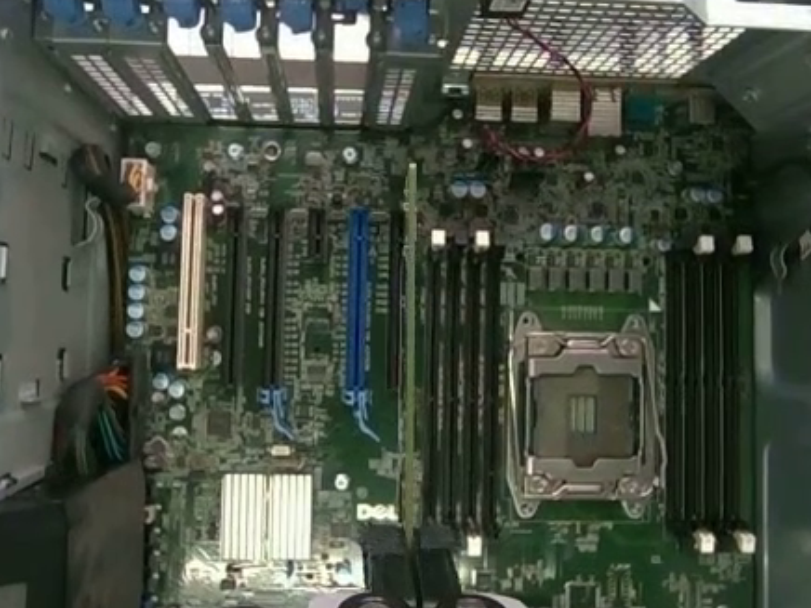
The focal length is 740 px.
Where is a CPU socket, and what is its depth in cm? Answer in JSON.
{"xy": [584, 437], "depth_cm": 36.9}
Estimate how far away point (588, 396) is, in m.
0.37
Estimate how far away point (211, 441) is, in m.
0.36
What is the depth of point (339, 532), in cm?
36.2
